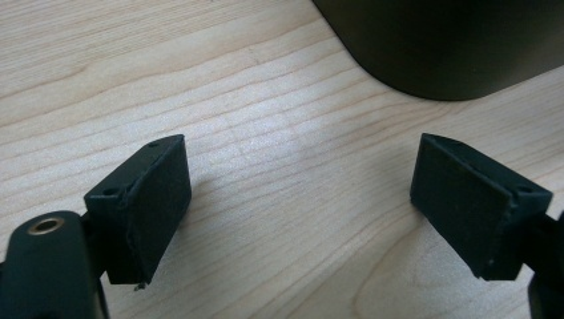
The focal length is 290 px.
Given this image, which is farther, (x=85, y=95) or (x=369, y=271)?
(x=85, y=95)

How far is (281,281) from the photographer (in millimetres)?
90

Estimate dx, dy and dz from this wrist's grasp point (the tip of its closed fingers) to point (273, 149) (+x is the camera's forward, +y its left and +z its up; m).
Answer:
(0.001, 0.008, -0.001)

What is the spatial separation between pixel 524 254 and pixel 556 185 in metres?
0.07

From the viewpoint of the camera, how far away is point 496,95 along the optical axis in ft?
0.39

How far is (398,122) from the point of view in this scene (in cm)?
11.4

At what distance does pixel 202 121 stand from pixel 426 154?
0.261 feet

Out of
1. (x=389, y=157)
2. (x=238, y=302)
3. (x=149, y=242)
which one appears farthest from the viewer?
(x=389, y=157)

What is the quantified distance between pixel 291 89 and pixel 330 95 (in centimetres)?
1.6

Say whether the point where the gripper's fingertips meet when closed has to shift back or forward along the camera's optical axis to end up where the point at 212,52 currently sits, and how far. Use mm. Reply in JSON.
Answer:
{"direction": "forward", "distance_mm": 20}

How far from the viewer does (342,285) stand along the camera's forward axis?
89 mm

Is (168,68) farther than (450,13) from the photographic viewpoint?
Yes

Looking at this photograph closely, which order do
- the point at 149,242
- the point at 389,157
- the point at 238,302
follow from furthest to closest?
the point at 389,157
the point at 238,302
the point at 149,242

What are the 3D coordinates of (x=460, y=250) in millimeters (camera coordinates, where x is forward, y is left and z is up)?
(72, -45, -23)

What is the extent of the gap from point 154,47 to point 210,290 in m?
0.10

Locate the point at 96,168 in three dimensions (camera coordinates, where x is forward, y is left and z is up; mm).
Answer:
(104, 67, -3)

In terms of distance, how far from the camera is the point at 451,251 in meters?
0.09

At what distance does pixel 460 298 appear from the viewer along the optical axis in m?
0.09

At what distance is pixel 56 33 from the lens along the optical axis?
13.1cm

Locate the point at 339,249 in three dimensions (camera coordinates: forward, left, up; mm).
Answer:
(94, -19, -29)

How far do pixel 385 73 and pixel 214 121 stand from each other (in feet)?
0.23

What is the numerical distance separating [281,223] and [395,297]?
0.04 m

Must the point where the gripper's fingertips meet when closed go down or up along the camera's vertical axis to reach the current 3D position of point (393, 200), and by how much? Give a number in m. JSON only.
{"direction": "down", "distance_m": 0.019}

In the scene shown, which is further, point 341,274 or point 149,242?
point 341,274

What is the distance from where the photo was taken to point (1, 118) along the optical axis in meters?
0.11

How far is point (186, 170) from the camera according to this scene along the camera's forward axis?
0.09m

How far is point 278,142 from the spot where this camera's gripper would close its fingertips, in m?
0.006
